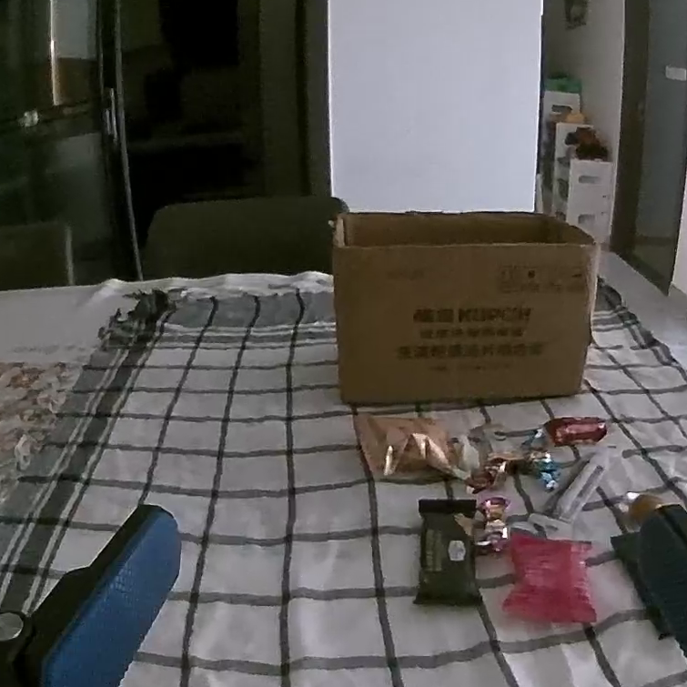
The depth of the cardboard box at (449, 304) relative to the red snack packet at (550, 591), from the camera's perspective: farther.
Vertical direction of the cardboard box at (449, 304) from the red snack packet in the frame: up
